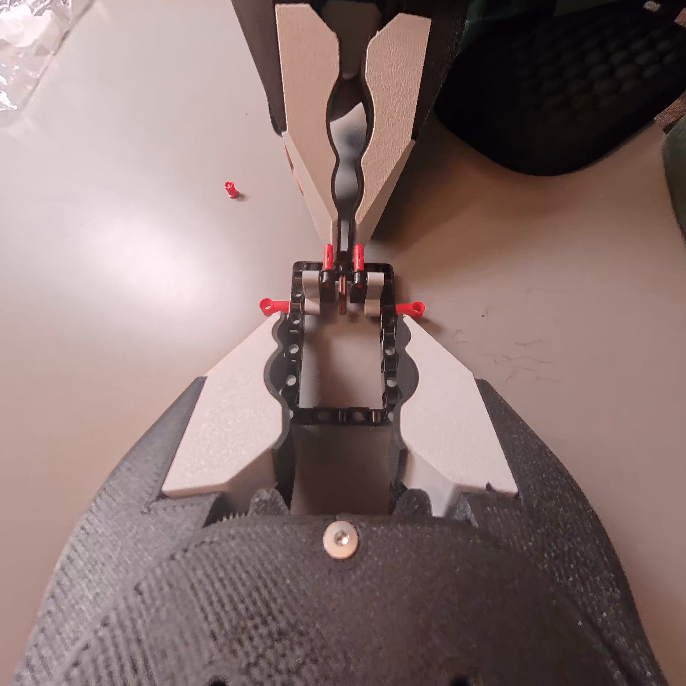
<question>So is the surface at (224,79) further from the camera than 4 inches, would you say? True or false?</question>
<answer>true</answer>
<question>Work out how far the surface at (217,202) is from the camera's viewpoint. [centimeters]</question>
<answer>approximately 20.1 centimeters</answer>
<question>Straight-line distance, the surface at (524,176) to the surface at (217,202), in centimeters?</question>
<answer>approximately 21.0 centimeters</answer>
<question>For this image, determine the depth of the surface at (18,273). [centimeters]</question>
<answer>approximately 19.0 centimeters</answer>
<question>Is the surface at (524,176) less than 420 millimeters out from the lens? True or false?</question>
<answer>true</answer>
